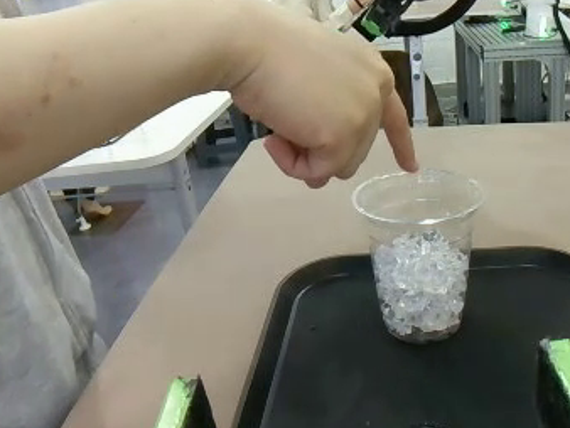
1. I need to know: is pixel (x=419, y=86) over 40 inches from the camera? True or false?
True
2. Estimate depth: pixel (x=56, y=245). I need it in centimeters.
About 50.4 centimeters
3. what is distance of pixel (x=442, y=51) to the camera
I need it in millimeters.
About 3384 millimeters
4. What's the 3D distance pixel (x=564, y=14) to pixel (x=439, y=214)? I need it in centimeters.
About 228.6 centimeters
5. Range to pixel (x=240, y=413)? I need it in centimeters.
About 36.9 centimeters
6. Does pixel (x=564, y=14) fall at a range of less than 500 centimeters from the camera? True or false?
True
